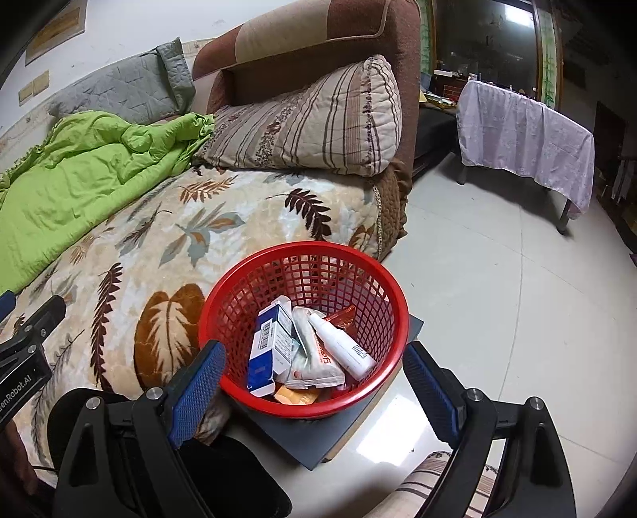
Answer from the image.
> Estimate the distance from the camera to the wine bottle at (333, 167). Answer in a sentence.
I'd need a view that shows the wine bottle, and this one doesn't.
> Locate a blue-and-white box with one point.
(271, 347)
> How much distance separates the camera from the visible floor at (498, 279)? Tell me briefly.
Roughly 79.0 cm.
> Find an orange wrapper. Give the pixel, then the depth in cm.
(297, 395), 27.6 cm
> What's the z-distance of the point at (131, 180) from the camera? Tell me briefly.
54.3 cm from the camera.
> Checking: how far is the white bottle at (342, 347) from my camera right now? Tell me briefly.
26.4 cm, roughly.
